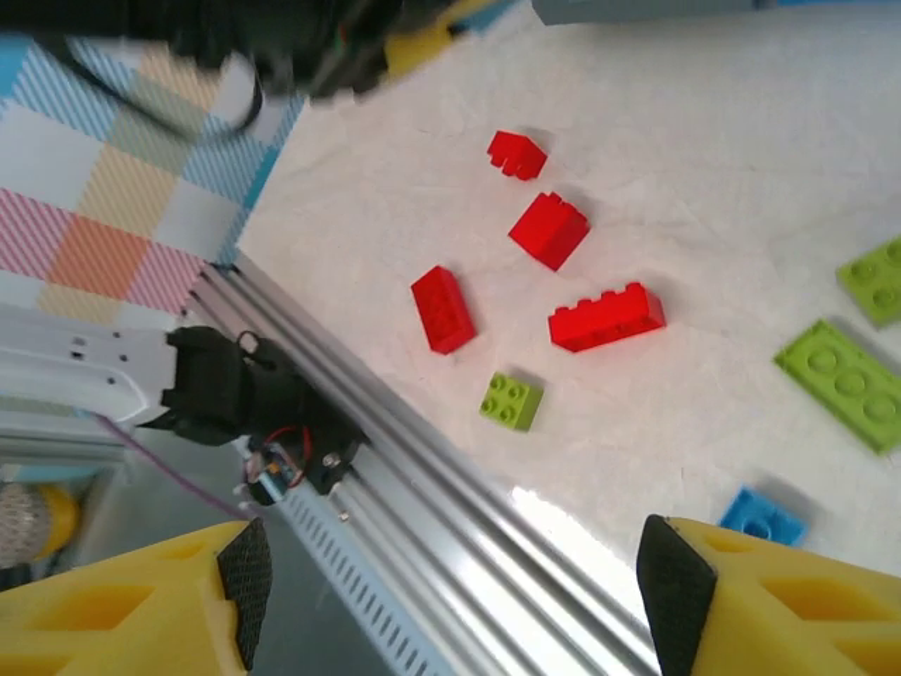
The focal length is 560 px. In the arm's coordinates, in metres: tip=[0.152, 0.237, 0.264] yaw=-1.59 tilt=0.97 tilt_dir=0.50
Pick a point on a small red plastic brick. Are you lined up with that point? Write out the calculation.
Small red plastic brick: pixel (442, 309)
Spot straight below the gripper: (739, 535)
Offset right in the image ~ -0.178 m
Offset up in the image ~ 0.167 m
Image right, in the arm's axes = (cos(yaw), sin(yaw)) = (cos(-1.59), sin(-1.59)) = (-0.019, -1.000)
Image up, in the arm's axes = (-sin(yaw), cos(yaw)) = (1.000, -0.019)
Move = offset right * image right + offset up * image up = -0.178 * (-0.019, -1.000) + 0.167 * (1.000, -0.019) = (0.170, 0.175) m
New position = tip + move = (0.152, 0.237) + (0.170, 0.175) = (0.322, 0.412) m
Length of the move = sqrt(0.170**2 + 0.175**2) = 0.244 m
Lined up (within 0.02 m)? 0.244 >= 0.02, so no
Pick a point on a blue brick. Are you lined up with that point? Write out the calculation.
Blue brick: pixel (752, 514)
Spot straight below the gripper: (739, 535)
Offset right in the image ~ 0.011 m
Offset up in the image ~ 0.009 m
Image right, in the arm's axes = (cos(yaw), sin(yaw)) = (cos(-1.59), sin(-1.59)) = (-0.019, -1.000)
Image up, in the arm's axes = (-sin(yaw), cos(yaw)) = (1.000, -0.019)
Move = offset right * image right + offset up * image up = 0.011 * (-0.019, -1.000) + 0.009 * (1.000, -0.019) = (0.009, -0.011) m
New position = tip + move = (0.152, 0.237) + (0.009, -0.011) = (0.161, 0.226) m
Length of the move = sqrt(0.009**2 + (-0.011)**2) = 0.014 m
Lined up (within 0.02 m)? 0.014 < 0.02, so yes
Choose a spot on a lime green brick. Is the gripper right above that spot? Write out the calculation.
Lime green brick: pixel (511, 402)
Spot straight below the gripper: (739, 535)
Offset right in the image ~ -0.123 m
Offset up in the image ~ 0.086 m
Image right, in the arm's axes = (cos(yaw), sin(yaw)) = (cos(-1.59), sin(-1.59)) = (-0.019, -1.000)
Image up, in the arm's axes = (-sin(yaw), cos(yaw)) = (1.000, -0.019)
Move = offset right * image right + offset up * image up = -0.123 * (-0.019, -1.000) + 0.086 * (1.000, -0.019) = (0.088, 0.121) m
New position = tip + move = (0.152, 0.237) + (0.088, 0.121) = (0.240, 0.358) m
Length of the move = sqrt(0.088**2 + 0.121**2) = 0.150 m
Lined up (within 0.02 m)? 0.150 >= 0.02, so no
